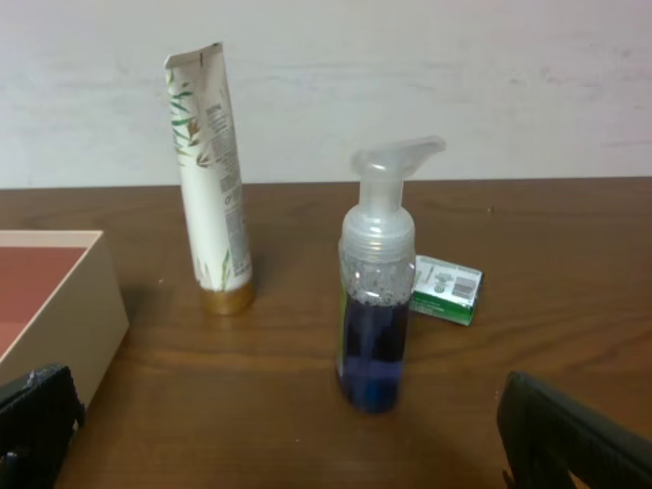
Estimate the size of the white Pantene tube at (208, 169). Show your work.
Actual span: about 20.5 cm
Edge pixels: (192, 52), (229, 313)
Span in pixels = sqrt((229 - 192)^2 + (313 - 52)^2) = 264 px
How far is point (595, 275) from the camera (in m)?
0.41
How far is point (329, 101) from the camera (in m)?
0.56
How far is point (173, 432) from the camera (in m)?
0.28
